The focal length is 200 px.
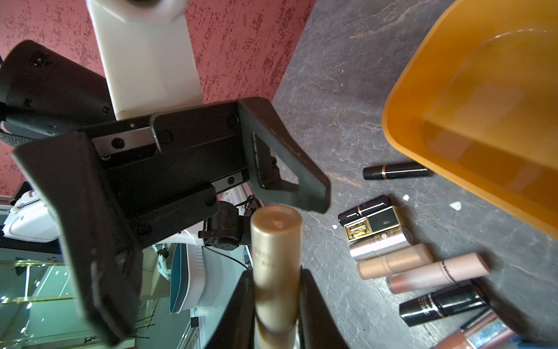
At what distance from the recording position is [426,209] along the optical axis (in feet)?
0.759

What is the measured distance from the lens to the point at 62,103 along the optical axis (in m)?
0.133

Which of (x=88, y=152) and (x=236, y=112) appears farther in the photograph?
(x=236, y=112)

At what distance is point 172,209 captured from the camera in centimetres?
12.0

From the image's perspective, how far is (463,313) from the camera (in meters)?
0.190

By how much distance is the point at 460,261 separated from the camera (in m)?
0.187

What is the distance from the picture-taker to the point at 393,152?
0.277 m

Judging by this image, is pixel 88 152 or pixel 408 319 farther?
pixel 408 319

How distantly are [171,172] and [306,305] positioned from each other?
0.333 feet

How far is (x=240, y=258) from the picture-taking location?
0.547 meters

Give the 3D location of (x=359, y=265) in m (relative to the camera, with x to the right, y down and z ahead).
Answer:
(0.112, 0.118, 0.260)

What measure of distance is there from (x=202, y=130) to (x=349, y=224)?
242 millimetres

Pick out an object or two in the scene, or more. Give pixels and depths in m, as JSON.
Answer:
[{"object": "gold lipstick", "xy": [276, 238], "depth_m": 0.070}]

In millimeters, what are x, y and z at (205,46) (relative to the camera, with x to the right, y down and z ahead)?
(-190, -316, 536)

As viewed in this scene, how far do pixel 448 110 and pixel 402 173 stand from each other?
0.270 feet

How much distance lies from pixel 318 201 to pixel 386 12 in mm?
403

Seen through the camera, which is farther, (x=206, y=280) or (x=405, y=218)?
(x=206, y=280)

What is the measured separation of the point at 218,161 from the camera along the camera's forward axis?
13.9 cm
